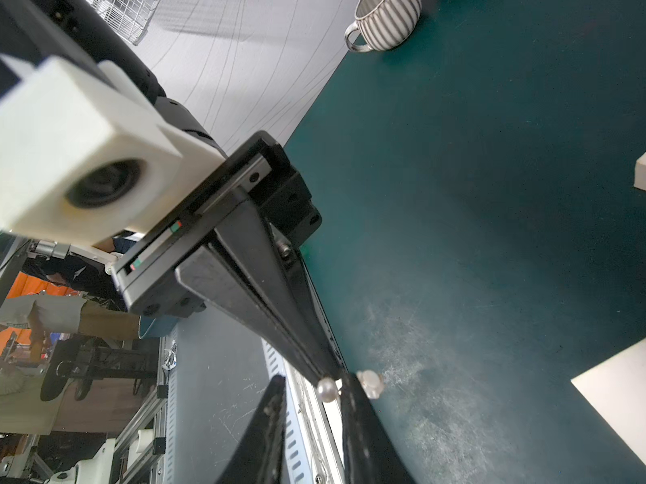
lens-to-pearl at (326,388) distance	10.2 cm
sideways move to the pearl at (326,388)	0.8 cm to the right
